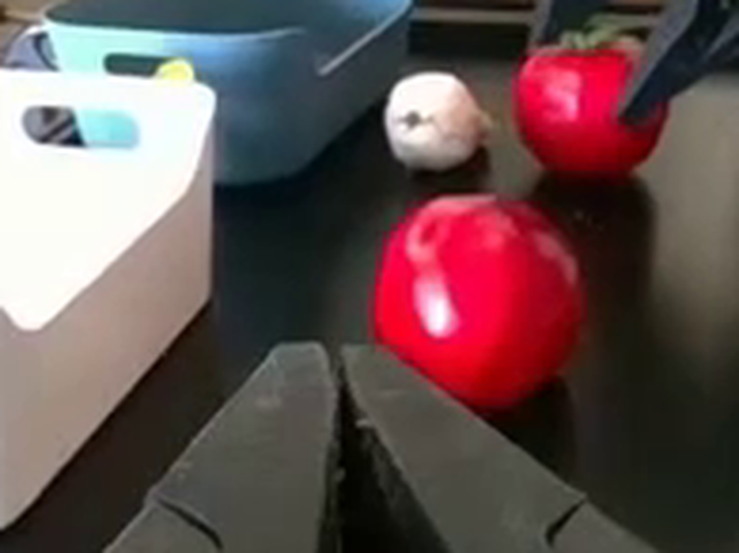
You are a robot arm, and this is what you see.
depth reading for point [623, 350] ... 0.44 m.
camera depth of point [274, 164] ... 0.57 m.
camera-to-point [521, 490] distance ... 0.08 m.
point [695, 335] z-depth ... 0.44 m.
